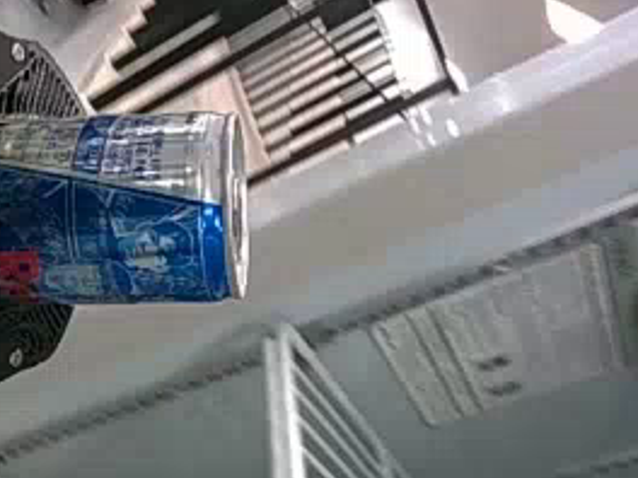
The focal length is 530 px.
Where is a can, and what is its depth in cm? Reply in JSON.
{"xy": [76, 211], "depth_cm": 12.3}
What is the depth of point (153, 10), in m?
2.144
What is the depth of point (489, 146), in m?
0.260
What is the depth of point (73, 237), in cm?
12.3
